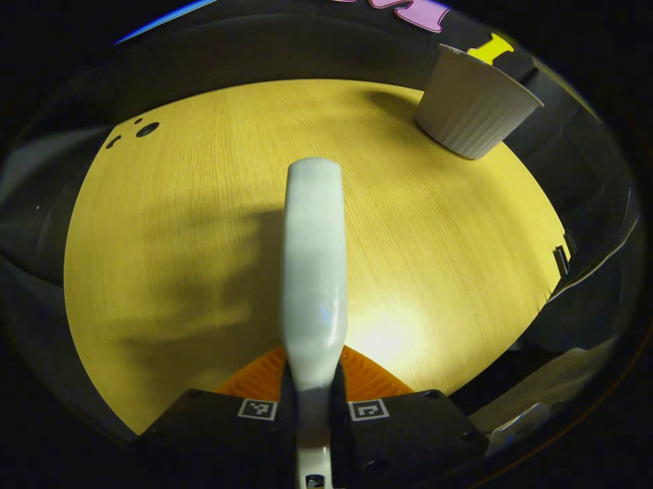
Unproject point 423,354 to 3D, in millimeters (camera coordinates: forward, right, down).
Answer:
(186, 105, 130)

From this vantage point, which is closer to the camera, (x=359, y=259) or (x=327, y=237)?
(x=327, y=237)

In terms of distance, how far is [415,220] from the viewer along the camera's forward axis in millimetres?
245

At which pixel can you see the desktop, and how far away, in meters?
[160,237], 0.187 meters

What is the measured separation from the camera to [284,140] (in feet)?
0.849

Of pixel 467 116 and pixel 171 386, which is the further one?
pixel 467 116

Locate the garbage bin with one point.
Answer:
[473, 109]

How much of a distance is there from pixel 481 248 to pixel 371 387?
10.66 inches

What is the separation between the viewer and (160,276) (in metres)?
0.173

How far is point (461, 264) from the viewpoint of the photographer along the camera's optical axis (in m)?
0.237

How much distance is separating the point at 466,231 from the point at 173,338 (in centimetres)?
37.5

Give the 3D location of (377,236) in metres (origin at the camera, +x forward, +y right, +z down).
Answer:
(0.230, 0.055, -0.010)

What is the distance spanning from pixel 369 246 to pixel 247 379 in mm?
178

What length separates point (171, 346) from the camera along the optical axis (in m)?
0.148

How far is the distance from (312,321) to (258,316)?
0.107m

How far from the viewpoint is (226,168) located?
9.08 inches

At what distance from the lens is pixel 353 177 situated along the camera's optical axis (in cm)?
25.5

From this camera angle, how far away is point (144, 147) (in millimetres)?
228
